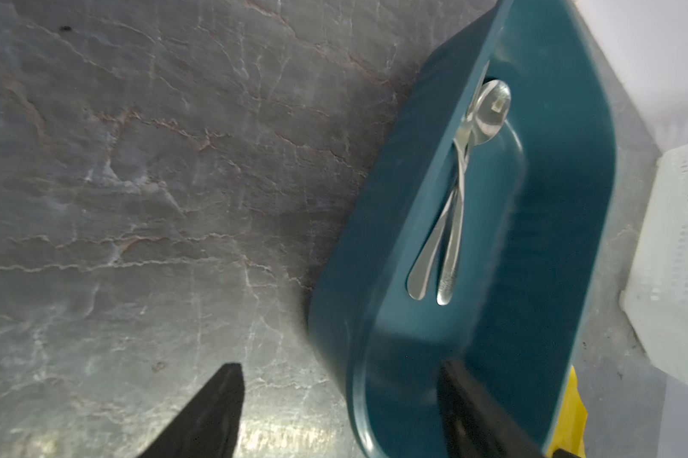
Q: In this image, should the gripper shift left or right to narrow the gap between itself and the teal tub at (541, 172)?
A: right
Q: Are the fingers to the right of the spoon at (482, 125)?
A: no
